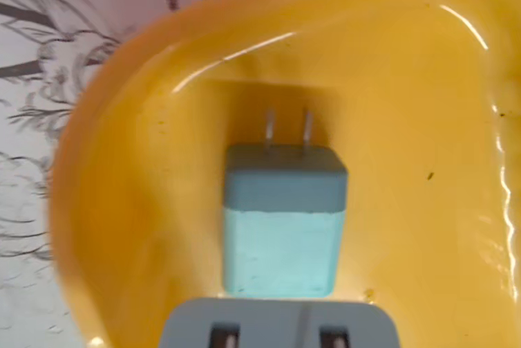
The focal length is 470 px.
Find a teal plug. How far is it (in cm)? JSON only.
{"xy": [285, 183], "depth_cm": 15.2}
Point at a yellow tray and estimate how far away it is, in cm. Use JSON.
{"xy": [479, 45], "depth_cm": 17.9}
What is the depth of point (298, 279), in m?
0.162
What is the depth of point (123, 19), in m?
0.159
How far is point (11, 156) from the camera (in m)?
0.165
